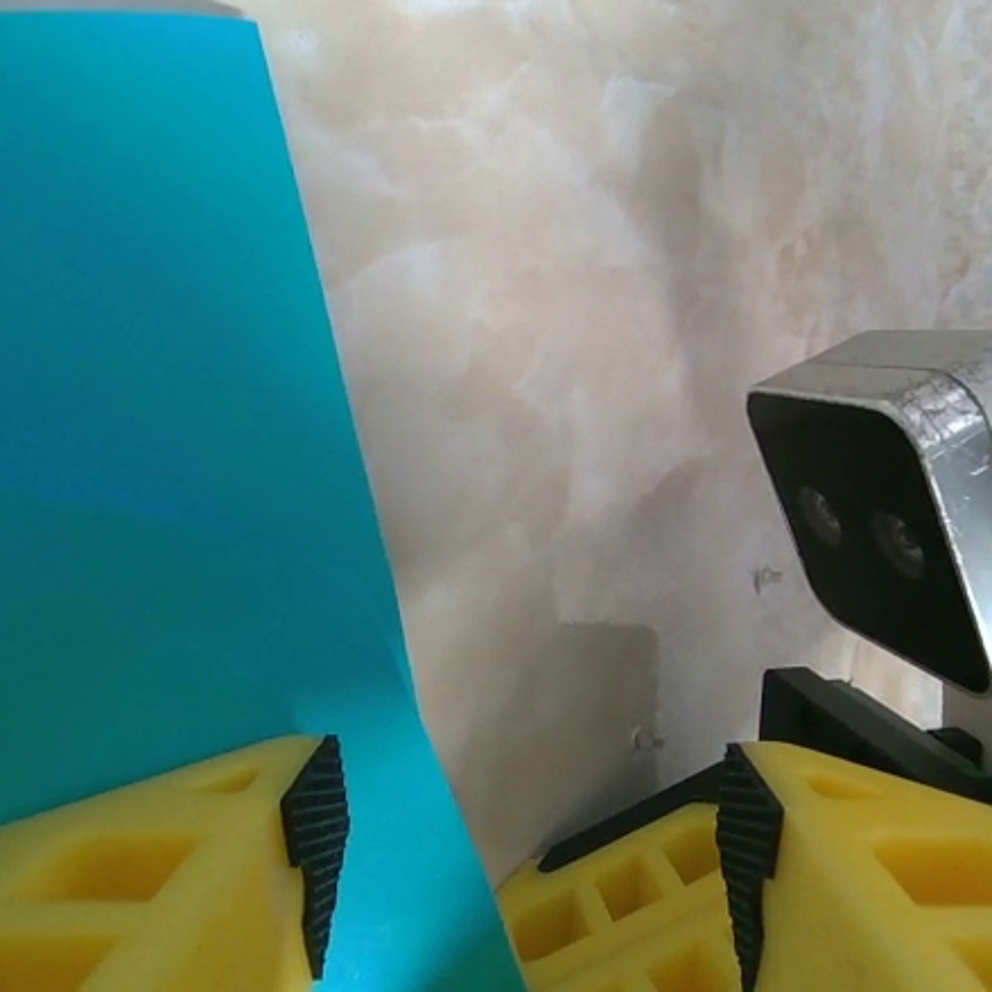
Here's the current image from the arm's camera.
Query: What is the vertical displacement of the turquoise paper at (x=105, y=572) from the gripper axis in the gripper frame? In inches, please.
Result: up by 1.2
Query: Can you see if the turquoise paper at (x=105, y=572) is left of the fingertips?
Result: yes
